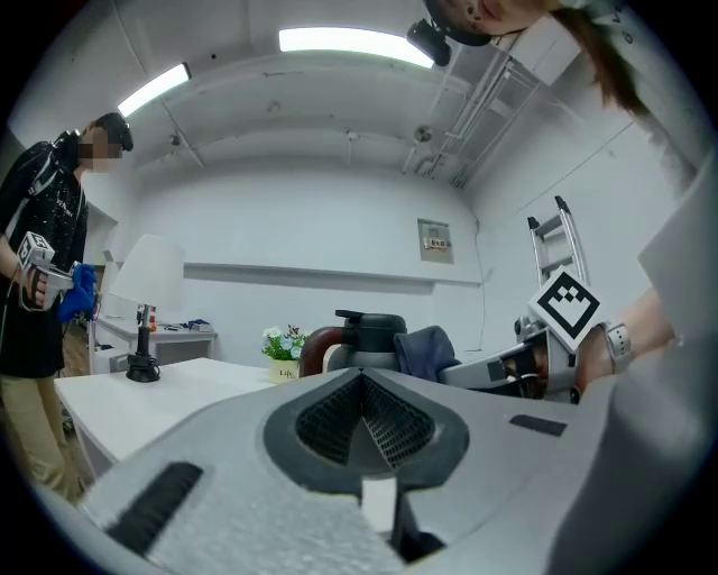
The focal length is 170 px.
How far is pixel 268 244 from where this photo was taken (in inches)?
65.40

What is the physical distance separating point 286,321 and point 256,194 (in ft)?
5.206

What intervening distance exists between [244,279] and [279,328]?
2.242 feet

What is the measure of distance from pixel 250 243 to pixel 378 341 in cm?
194.5

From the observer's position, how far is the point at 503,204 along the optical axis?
1.640m

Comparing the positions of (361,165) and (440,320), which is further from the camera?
(361,165)

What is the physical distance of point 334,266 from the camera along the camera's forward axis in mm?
1722

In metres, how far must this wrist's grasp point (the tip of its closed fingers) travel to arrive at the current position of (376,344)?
0.095

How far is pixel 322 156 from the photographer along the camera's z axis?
200.8 centimetres

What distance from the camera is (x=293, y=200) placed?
180.7cm

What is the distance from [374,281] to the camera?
1863 millimetres

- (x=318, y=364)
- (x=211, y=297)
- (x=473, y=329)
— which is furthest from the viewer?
(x=473, y=329)

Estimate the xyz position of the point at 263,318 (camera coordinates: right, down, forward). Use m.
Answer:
(-1.002, 0.339, 1.606)

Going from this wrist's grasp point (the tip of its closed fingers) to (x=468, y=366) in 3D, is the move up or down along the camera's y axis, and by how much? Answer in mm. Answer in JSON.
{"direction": "down", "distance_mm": 34}

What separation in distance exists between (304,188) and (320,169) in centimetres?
39.6

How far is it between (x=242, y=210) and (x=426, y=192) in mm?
2437

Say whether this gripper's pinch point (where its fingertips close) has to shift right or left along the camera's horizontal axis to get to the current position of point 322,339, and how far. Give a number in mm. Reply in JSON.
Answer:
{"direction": "left", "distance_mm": 49}

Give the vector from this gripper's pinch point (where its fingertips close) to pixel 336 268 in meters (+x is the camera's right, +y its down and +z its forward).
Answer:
(-0.250, -0.226, 1.608)

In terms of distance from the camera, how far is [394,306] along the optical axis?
1.844 metres

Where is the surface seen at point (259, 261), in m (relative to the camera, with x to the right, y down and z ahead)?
(-1.042, -0.258, 1.610)

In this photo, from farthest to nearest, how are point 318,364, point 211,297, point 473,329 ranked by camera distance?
point 473,329 > point 211,297 > point 318,364

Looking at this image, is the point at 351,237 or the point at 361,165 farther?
the point at 361,165

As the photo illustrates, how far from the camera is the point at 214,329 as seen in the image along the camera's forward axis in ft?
4.874

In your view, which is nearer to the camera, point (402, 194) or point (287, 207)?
point (287, 207)

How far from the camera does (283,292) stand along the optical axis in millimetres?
1691

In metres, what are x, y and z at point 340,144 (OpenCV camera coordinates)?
(-0.250, -1.856, 1.832)

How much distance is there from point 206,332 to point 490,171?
400.0 cm
